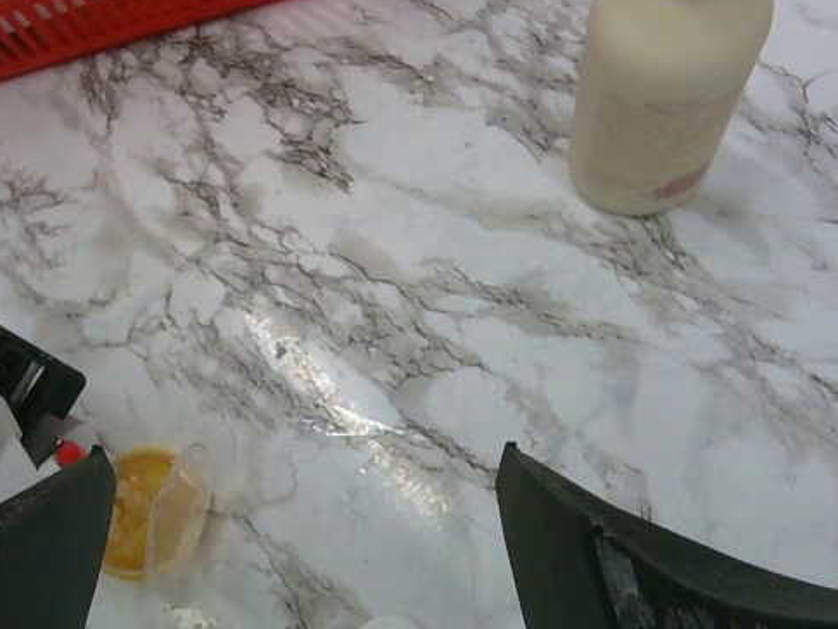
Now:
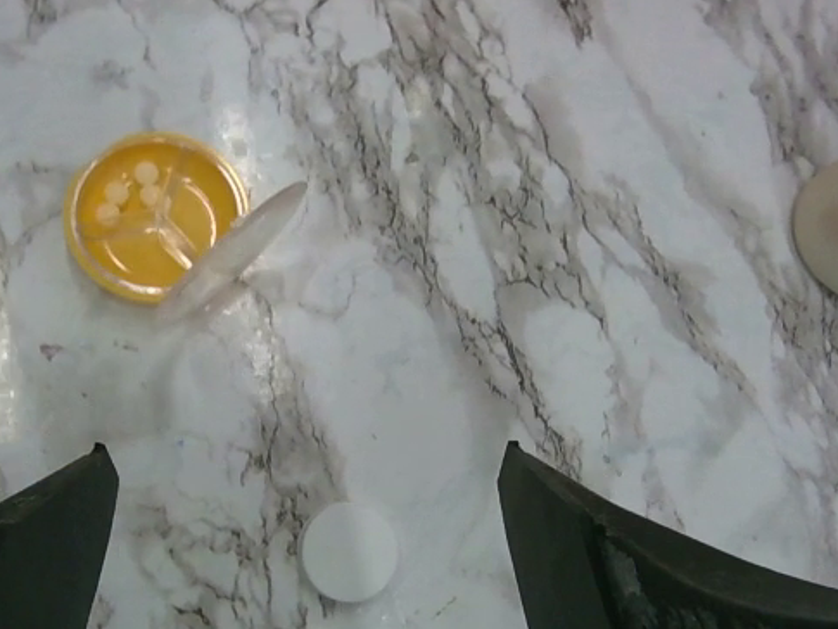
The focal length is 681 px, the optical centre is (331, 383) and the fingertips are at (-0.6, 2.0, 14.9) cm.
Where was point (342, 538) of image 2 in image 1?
out of view
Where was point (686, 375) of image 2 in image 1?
[571, 358]
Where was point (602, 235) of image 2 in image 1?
[443, 305]
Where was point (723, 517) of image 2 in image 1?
[670, 442]
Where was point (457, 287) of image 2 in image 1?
[362, 416]
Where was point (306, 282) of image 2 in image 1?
[260, 485]
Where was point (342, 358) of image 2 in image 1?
[313, 520]
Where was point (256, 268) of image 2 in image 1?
[223, 499]
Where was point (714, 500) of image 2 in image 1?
[654, 434]
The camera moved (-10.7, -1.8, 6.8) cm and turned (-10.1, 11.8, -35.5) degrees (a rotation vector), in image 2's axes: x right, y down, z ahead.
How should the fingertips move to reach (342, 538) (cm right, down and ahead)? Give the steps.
Match in image 1: out of view, so can't triangulate
Depth ≈ 27.0 cm
Right of the camera = (x - centre x) × depth / focal length = (342 - 331) × 27.0 / 681 = 0.4 cm
Down from the camera = (y - centre y) × depth / focal length = (538 - 383) × 27.0 / 681 = 6.1 cm
From the fingertips = (right, down, depth) - fingertips = (0.4, 6.1, 27.0) - (-0.6, 2.0, 14.9) = (1.0, 4.1, 12.1) cm
Would the fingertips close on that exact spot? no
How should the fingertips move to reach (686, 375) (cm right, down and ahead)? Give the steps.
Match in image 1: (571, 358)
Lens distortion: small
Without the rotation = (571, 358) rotated by (10.1, -11.8, 35.5) degrees = (438, 345)
Parallax in x = 438 - 686 = -248 px
Pixels from centre = 438 - 331 = 107 px
Depth = (focal length × move right - pixels from centre × move ahead) / parallax = (681 × (-10.7) - 107 × 6.8) / (-248) = (-7286.7 - 727.6) / (-248) = -8014.3 / (-248) = 32.3 cm
Right of the camera ≈ 17.0 cm
Down from the camera ≈ -0.4 cm
From the fingertips = (right, down, depth) - fingertips = (17.0, -0.4, 32.3) - (-0.6, 2.0, 14.9) = (17.6, -2.4, 17.4) cm
Would the fingertips close on that exact spot? no
